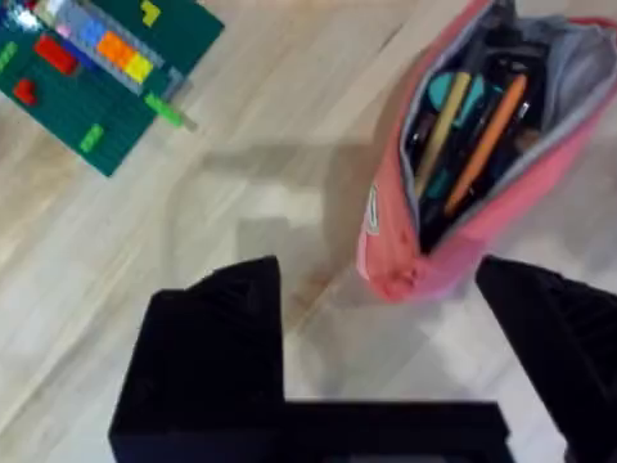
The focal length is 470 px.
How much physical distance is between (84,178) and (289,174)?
17.5 centimetres

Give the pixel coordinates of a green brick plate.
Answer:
(90, 64)

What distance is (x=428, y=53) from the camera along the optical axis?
362 mm

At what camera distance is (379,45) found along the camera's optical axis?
37.9 centimetres

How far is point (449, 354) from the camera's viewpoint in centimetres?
38.9

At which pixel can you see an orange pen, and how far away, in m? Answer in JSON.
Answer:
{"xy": [485, 139], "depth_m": 0.345}

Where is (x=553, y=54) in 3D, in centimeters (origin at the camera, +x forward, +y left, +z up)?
(33.8, -16.8, 12.2)

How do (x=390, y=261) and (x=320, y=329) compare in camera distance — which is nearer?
(x=390, y=261)

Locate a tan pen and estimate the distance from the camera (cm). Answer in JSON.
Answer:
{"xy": [435, 142], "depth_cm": 34.5}

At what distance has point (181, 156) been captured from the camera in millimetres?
384

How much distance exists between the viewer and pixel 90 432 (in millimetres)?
390

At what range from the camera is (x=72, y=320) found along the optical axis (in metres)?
0.388

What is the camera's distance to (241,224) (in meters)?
0.386

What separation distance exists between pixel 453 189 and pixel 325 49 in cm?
15.0

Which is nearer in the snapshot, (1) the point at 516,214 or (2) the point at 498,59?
(1) the point at 516,214

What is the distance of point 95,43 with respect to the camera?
1.053 feet

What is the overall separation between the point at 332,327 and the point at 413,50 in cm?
23.0

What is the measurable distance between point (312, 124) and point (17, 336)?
31.2 centimetres

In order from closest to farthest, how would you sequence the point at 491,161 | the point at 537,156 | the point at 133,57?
the point at 537,156 → the point at 133,57 → the point at 491,161

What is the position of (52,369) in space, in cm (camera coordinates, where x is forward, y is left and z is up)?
(38.9, 22.2, -12.0)
